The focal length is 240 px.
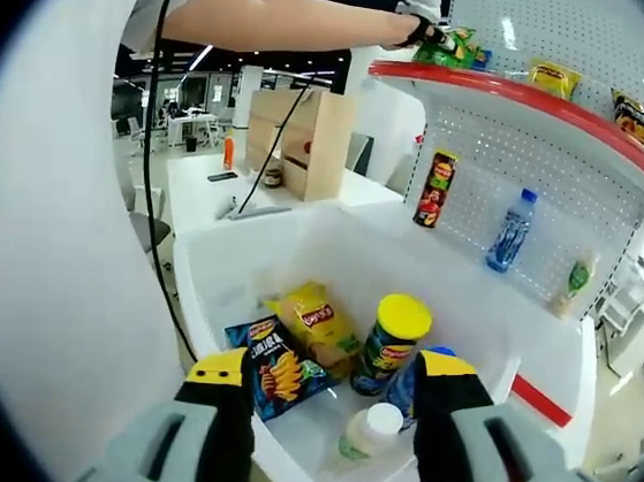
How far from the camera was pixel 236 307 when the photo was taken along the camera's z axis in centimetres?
42.6

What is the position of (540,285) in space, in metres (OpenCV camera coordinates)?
(0.555, 0.121, 0.425)

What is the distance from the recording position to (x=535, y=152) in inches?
15.64

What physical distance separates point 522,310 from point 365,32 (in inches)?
23.38

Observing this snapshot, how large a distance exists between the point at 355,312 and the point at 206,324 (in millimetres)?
292

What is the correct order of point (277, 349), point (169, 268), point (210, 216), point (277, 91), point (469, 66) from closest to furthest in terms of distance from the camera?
point (277, 349)
point (469, 66)
point (210, 216)
point (277, 91)
point (169, 268)

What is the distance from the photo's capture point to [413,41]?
0.31m

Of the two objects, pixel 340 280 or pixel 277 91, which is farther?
pixel 277 91

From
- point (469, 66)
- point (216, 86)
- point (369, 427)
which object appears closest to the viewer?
point (369, 427)

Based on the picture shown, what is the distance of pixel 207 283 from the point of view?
1.199ft

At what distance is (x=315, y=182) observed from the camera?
1.03m

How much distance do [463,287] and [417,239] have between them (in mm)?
174

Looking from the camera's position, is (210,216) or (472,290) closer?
(472,290)

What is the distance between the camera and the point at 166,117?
180.43 inches

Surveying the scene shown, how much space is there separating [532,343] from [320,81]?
5.71 m

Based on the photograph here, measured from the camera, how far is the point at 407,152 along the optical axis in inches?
108.80

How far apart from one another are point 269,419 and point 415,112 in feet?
10.42

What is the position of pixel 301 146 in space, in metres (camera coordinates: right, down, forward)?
(-0.093, -0.407, 0.993)

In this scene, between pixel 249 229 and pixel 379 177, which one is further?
pixel 379 177

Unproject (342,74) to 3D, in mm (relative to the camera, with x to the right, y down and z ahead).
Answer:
(288, -2684, 3234)

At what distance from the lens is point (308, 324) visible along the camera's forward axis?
0.40 m

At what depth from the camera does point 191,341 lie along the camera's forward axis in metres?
0.18

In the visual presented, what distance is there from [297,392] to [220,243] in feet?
0.83
